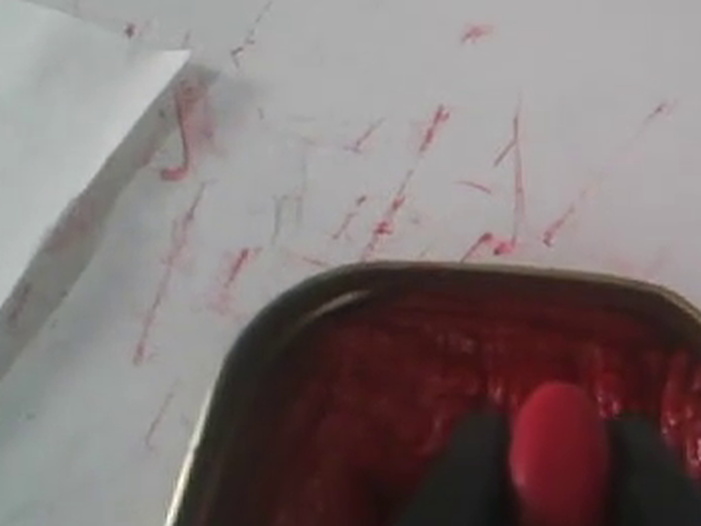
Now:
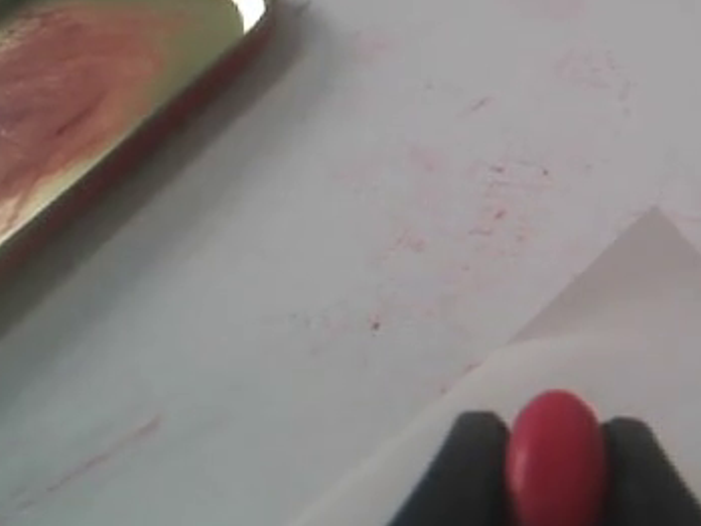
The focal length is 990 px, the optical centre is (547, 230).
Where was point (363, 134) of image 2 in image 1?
out of view
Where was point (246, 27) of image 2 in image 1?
out of view
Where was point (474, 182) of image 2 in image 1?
out of view
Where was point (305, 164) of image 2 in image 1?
out of view
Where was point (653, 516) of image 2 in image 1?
on the gripper
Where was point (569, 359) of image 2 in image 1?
out of view
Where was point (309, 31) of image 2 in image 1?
out of view
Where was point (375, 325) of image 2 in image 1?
out of view
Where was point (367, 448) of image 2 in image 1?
out of view
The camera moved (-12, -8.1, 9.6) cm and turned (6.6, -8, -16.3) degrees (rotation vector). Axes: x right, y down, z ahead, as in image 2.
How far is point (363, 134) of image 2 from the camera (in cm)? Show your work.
Same point in image 1: out of view, so can't triangulate
Depth by eye ~ 20.8 cm
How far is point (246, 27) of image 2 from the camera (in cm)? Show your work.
Same point in image 1: out of view, so can't triangulate
Depth by eye ~ 23.4 cm
